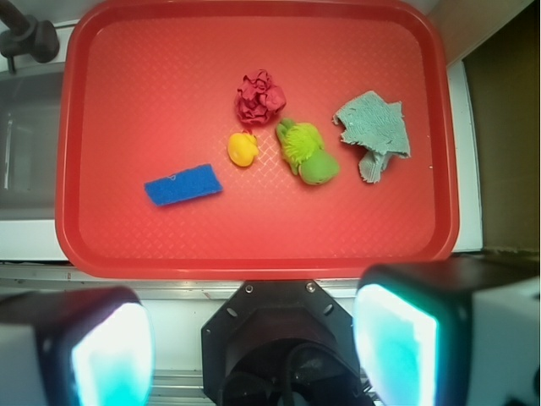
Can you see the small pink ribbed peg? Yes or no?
No
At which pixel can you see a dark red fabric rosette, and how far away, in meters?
[258, 96], 0.270 meters
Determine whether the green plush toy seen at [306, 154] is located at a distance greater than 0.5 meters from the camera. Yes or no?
No
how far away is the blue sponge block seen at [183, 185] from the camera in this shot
About 0.277 meters
